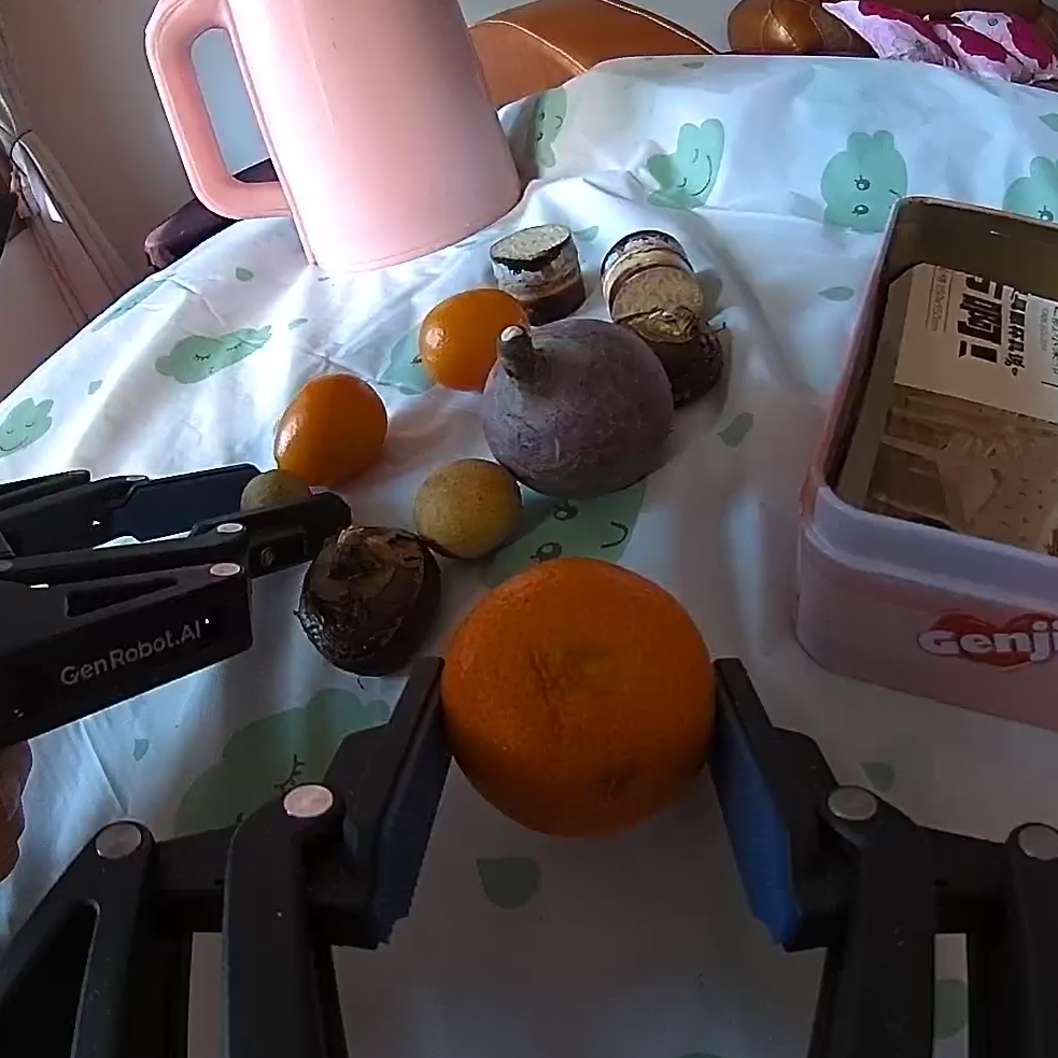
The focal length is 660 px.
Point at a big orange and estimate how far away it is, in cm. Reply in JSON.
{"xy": [575, 683], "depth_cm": 9.8}
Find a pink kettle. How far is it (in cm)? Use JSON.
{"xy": [341, 17], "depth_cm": 25.2}
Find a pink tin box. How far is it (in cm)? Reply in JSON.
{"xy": [933, 610], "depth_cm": 10.6}
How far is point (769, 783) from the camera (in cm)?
7.9
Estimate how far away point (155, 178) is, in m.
1.691
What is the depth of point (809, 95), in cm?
28.4
